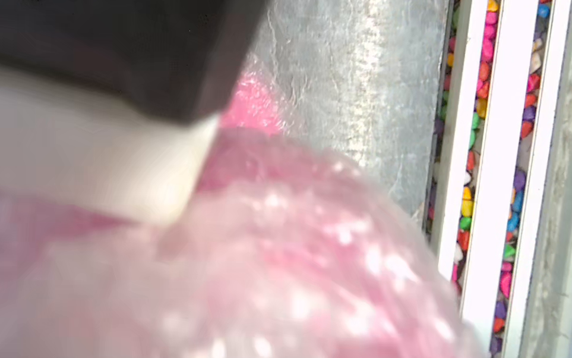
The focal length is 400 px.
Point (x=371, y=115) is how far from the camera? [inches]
Approximately 9.0 in.
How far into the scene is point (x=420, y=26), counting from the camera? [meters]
Roughly 0.223 m from the viewpoint.
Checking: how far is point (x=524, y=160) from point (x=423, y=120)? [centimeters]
Just about 7.2 cm.
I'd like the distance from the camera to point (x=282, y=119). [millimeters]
Approximately 221 mm.
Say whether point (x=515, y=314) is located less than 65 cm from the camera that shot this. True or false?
true
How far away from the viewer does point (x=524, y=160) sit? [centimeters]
Point (x=524, y=160) sits about 26.1 cm away.
